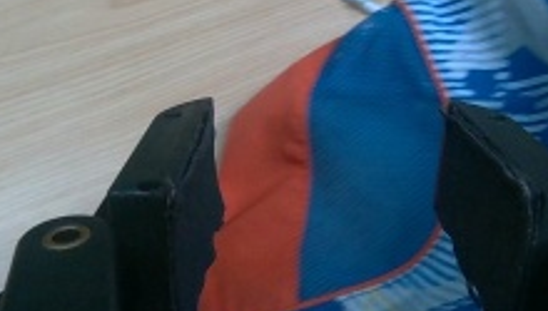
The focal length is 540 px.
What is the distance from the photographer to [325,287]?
0.166 m

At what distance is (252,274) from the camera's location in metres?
0.177

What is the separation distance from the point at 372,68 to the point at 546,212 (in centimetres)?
12.1

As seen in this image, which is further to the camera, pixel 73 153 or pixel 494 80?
pixel 73 153

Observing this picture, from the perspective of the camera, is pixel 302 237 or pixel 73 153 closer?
pixel 302 237

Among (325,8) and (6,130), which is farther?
(325,8)

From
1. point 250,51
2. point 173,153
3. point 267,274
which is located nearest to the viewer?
point 173,153

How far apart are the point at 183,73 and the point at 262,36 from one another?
0.042 m

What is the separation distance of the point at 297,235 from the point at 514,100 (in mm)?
84

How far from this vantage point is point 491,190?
8.3 centimetres

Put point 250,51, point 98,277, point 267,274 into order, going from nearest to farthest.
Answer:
1. point 98,277
2. point 267,274
3. point 250,51

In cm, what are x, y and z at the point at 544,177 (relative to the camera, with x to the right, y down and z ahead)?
(3.8, 0.3, 7.6)

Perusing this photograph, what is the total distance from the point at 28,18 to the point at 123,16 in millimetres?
41

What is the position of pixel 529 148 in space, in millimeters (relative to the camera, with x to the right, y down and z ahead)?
(40, -1, 84)

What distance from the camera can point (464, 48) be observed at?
0.179 metres

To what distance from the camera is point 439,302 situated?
15.1 cm

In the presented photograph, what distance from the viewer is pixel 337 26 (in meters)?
0.257

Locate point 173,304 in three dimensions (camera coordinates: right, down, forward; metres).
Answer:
(-0.015, 0.022, 0.079)

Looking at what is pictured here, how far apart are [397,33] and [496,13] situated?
0.107 feet

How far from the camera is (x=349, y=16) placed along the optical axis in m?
0.260

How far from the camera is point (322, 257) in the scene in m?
0.176

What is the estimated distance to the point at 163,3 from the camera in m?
0.252
